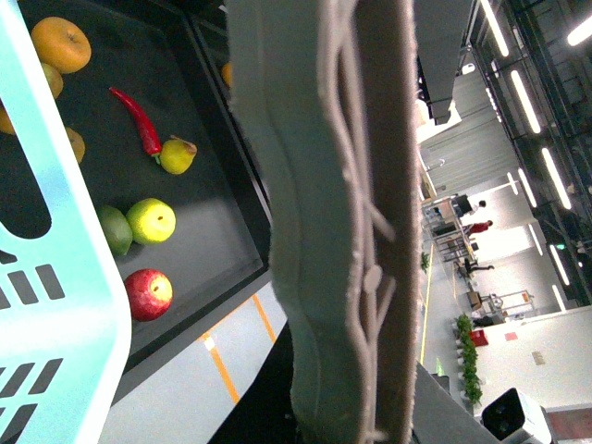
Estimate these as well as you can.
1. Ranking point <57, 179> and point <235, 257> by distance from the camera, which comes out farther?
point <235, 257>
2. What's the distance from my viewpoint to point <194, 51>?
roughly 35.8 inches
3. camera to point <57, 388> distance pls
roughly 7.4 inches
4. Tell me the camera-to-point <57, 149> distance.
roughly 7.5 inches
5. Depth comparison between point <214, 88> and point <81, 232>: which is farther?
point <214, 88>
